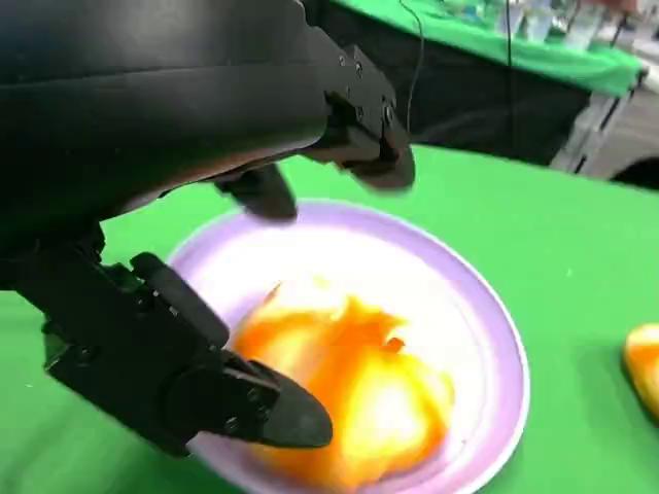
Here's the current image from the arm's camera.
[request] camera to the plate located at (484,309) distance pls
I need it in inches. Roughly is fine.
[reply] 10 in
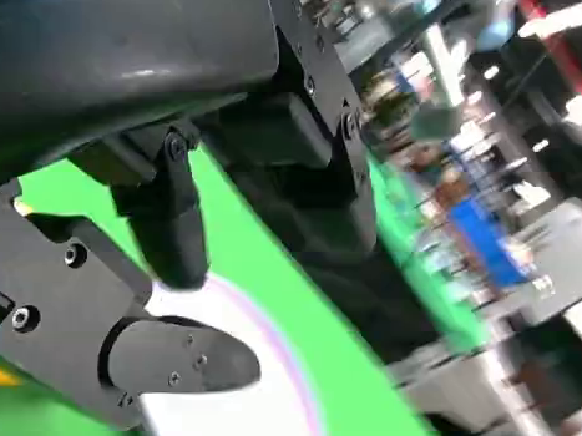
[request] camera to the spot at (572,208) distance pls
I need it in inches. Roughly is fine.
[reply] 68 in
